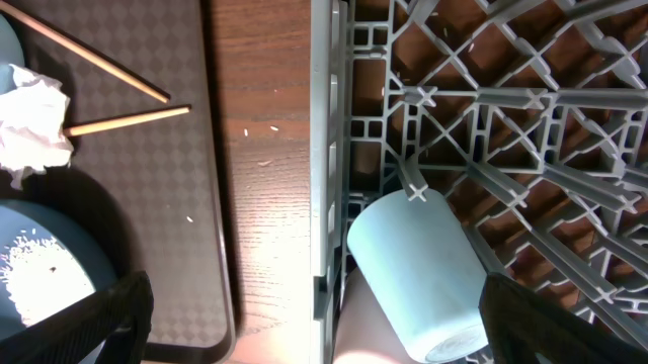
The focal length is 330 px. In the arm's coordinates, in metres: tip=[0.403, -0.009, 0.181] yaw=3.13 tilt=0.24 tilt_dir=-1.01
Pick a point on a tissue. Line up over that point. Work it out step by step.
Tissue: at (36, 148)
Where the gripper would land: (350, 176)
Gap right in the image ≈ -0.278 m
Gap up in the image ≈ 0.018 m
Image right, in the arm's axes = (cos(yaw), sin(yaw)) = (cos(3.13), sin(3.13)) = (-1.000, 0.012)
Image up, in the arm's axes = (-sin(yaw), cos(yaw)) = (-0.012, -1.000)
Move = gap right * image right + gap up * image up = -0.278 * (-1.000, 0.012) + 0.018 * (-0.012, -1.000) = (0.278, -0.021) m
Goal = tip + move = (0.403, -0.009) + (0.278, -0.021) = (0.681, -0.030) m
Distance to move = sqrt(0.278^2 + (-0.021)^2) = 0.279 m
Lined up before moving (within 0.02 m)? 0.279 >= 0.02, so no
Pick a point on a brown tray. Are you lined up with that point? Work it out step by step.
Brown tray: at (136, 191)
Where the gripper would land: (350, 176)
Gap right in the image ≈ -0.205 m
Gap up in the image ≈ -0.026 m
Image right, in the arm's axes = (cos(yaw), sin(yaw)) = (cos(3.13), sin(3.13)) = (-1.000, 0.012)
Image up, in the arm's axes = (-sin(yaw), cos(yaw)) = (-0.012, -1.000)
Move = gap right * image right + gap up * image up = -0.205 * (-1.000, 0.012) + (-0.026) * (-0.012, -1.000) = (0.205, 0.024) m
Goal = tip + move = (0.403, -0.009) + (0.205, 0.024) = (0.608, 0.015) m
Distance to move = sqrt(0.205^2 + 0.024^2) = 0.206 m
Lined up (within 0.02 m)? 0.206 >= 0.02, so no
